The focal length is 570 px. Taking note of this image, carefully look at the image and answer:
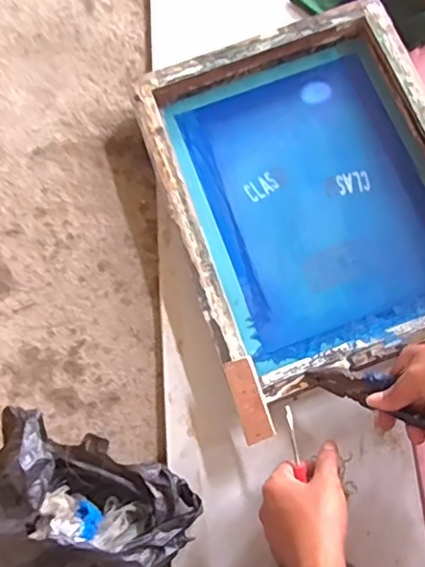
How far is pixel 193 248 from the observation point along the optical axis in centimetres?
67.9

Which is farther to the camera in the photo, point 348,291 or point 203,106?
point 203,106

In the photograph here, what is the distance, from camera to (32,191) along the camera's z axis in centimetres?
79.1

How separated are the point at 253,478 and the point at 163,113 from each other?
1.564ft

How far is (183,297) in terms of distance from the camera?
2.290ft

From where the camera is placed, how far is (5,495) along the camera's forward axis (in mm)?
568

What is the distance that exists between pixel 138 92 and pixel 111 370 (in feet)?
1.160

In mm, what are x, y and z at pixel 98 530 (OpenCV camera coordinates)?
(-113, 250, 597)

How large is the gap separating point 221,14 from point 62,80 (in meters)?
0.244

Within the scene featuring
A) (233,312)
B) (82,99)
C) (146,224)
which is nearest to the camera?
(233,312)

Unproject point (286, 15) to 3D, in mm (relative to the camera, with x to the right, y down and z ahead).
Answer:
(105, -372, 792)

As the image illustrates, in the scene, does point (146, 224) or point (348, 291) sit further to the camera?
point (146, 224)

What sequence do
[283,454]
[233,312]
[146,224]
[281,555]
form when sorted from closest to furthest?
1. [281,555]
2. [283,454]
3. [233,312]
4. [146,224]

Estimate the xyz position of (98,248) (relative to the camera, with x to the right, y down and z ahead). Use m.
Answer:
(-0.142, -0.044, 0.754)

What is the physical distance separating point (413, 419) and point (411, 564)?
0.156 metres

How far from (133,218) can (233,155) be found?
0.153 metres

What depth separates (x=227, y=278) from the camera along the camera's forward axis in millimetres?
702

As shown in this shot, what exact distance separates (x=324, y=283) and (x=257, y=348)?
4.42 inches

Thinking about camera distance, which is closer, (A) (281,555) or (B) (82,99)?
(A) (281,555)

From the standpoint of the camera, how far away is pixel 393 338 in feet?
1.988

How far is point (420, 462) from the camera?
0.594 meters

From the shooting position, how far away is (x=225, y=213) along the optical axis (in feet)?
2.389

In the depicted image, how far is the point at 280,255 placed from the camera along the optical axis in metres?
0.701
